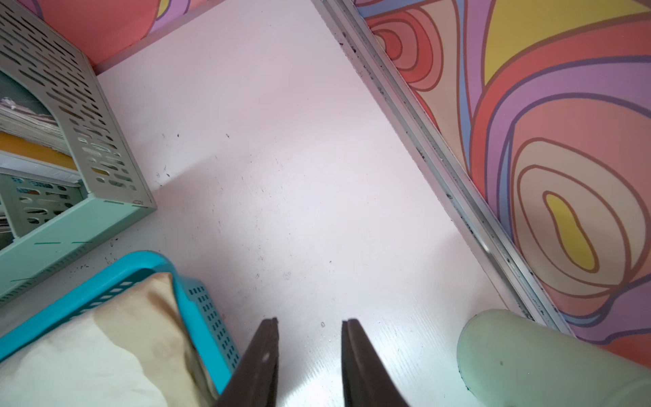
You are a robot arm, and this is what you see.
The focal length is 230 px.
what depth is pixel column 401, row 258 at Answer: Around 29.8 cm
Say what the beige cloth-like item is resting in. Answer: It is resting in a blue plastic basket.
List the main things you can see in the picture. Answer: There is a grey-green perforated holder with papers or books, a blue basket with a beige cloth-like item, a pale green rounded object, a white surface with a metal rail, colourful swirly patterned panels and a black gripper.
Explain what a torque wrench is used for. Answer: It is used to tighten bolts or nuts to a specific torque.
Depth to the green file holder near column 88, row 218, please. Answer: Around 25.0 cm
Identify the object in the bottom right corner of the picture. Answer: A smooth, pale green rounded object
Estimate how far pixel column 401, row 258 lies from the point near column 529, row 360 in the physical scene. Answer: Around 13.9 cm
